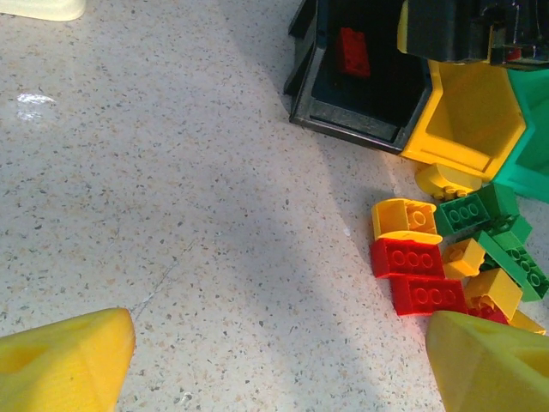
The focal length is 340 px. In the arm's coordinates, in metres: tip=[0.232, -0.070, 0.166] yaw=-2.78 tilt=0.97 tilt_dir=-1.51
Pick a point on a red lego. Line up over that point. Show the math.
Red lego: pixel (352, 51)
Going straight down, the gripper lands at: (189, 345)
Gap right in the image: about 0.142 m
Gap up in the image: about 0.310 m
Image right, in the arm's axes = (cos(yaw), sin(yaw)) = (cos(-2.78), sin(-2.78)) = (-0.935, -0.354)
Image up, in the arm's axes = (-sin(yaw), cos(yaw)) = (0.354, -0.935)
Move = gap right * image right + gap up * image up = 0.142 * (-0.935, -0.354) + 0.310 * (0.354, -0.935) = (-0.023, -0.340) m
Goal = tip + move = (0.232, -0.070) + (-0.023, -0.340) = (0.209, -0.410) m
Distance to move = sqrt((-0.023)^2 + (-0.340)^2) = 0.341 m
Already lined up (within 0.02 m)? 0.341 >= 0.02, so no
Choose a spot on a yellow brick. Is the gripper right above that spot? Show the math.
Yellow brick: pixel (492, 285)
Going straight down, the gripper lands at: (189, 345)
Gap right in the image: about 0.265 m
Gap up in the image: about 0.056 m
Image right, in the arm's axes = (cos(yaw), sin(yaw)) = (cos(-2.78), sin(-2.78)) = (-0.935, -0.354)
Image up, in the arm's axes = (-sin(yaw), cos(yaw)) = (0.354, -0.935)
Move = gap right * image right + gap up * image up = 0.265 * (-0.935, -0.354) + 0.056 * (0.354, -0.935) = (-0.228, -0.146) m
Goal = tip + move = (0.232, -0.070) + (-0.228, -0.146) = (0.004, -0.216) m
Distance to move = sqrt((-0.228)^2 + (-0.146)^2) = 0.271 m
Lined up (within 0.02 m)? 0.271 >= 0.02, so no
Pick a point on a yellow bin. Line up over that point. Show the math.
Yellow bin: pixel (469, 126)
Going straight down, the gripper lands at: (189, 345)
Gap right in the image: about 0.299 m
Gap up in the image: about 0.247 m
Image right, in the arm's axes = (cos(yaw), sin(yaw)) = (cos(-2.78), sin(-2.78)) = (-0.935, -0.354)
Image up, in the arm's axes = (-sin(yaw), cos(yaw)) = (0.354, -0.935)
Move = gap right * image right + gap up * image up = 0.299 * (-0.935, -0.354) + 0.247 * (0.354, -0.935) = (-0.192, -0.337) m
Goal = tip + move = (0.232, -0.070) + (-0.192, -0.337) = (0.040, -0.407) m
Distance to move = sqrt((-0.192)^2 + (-0.337)^2) = 0.388 m
Already lined up (within 0.02 m)? 0.388 >= 0.02, so no
